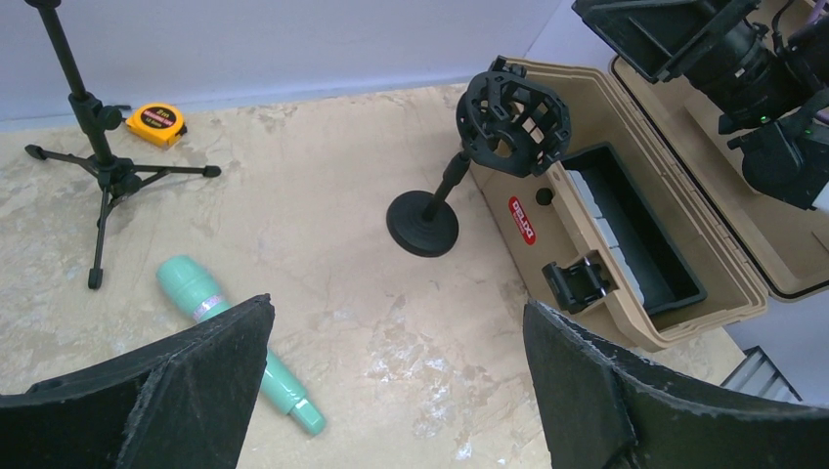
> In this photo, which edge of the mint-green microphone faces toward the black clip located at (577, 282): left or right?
right
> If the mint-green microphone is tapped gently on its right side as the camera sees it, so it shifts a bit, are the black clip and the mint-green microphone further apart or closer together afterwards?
further apart
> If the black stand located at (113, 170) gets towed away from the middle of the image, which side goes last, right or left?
right
